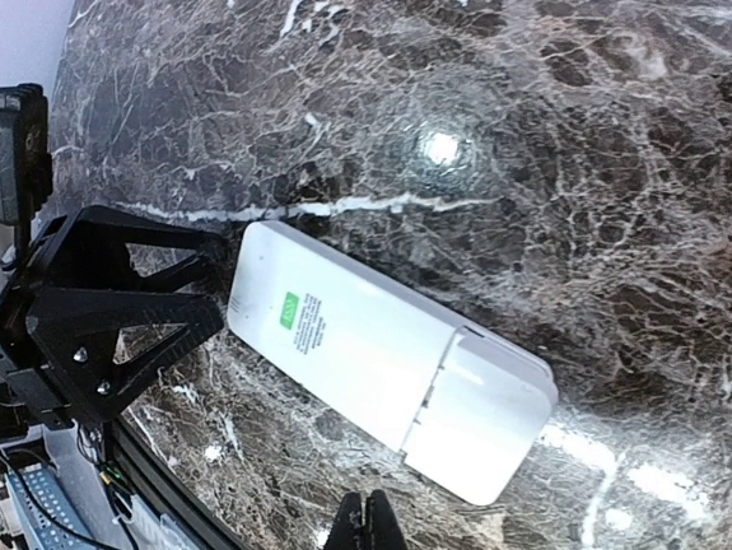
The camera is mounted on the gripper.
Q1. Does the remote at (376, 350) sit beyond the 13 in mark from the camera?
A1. No

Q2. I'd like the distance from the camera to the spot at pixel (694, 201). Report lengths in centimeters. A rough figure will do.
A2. Around 10 cm

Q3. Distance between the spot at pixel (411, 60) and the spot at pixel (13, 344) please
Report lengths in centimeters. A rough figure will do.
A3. Around 20 cm

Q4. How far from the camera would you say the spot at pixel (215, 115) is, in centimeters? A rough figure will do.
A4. Around 22 cm

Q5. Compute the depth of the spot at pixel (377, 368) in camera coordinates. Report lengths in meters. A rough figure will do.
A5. Around 0.15 m

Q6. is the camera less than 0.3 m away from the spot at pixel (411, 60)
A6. Yes

